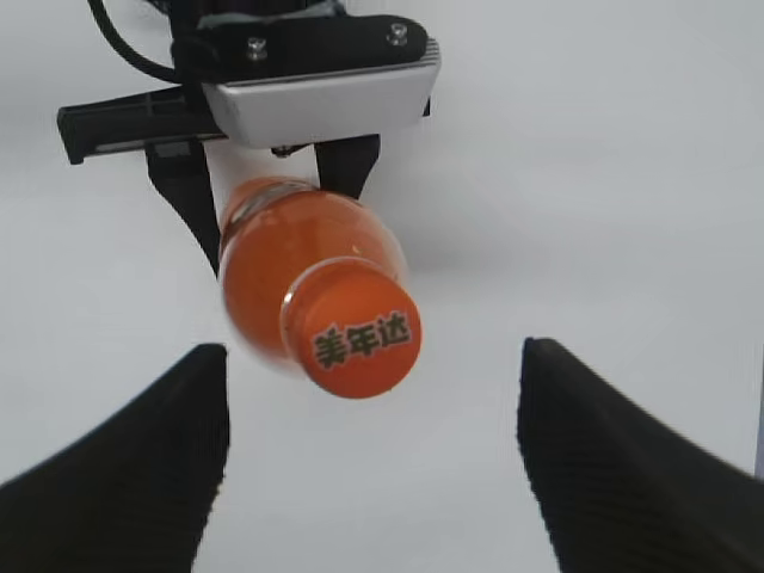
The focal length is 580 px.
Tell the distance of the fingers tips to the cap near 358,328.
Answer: 0.6 in.
